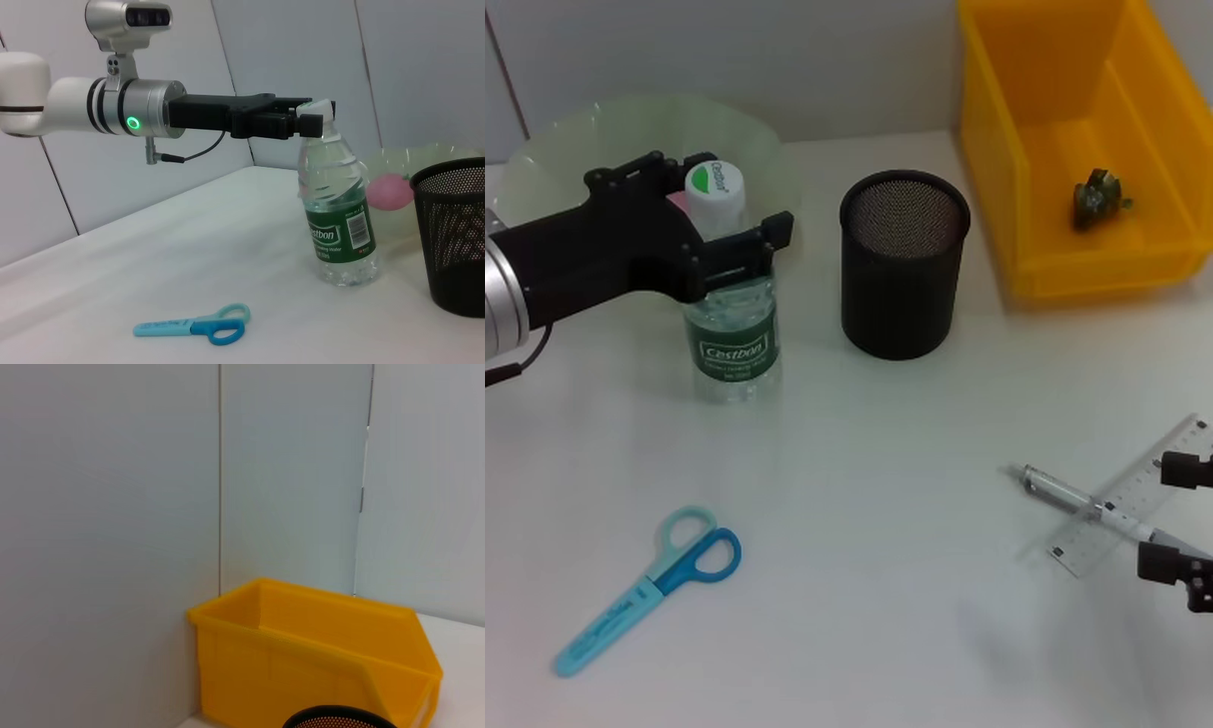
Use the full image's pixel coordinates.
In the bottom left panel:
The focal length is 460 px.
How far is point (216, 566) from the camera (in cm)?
48.9
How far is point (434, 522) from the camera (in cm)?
74.8
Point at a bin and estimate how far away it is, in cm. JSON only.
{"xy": [319, 660], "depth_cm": 38.2}
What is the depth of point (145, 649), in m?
0.420
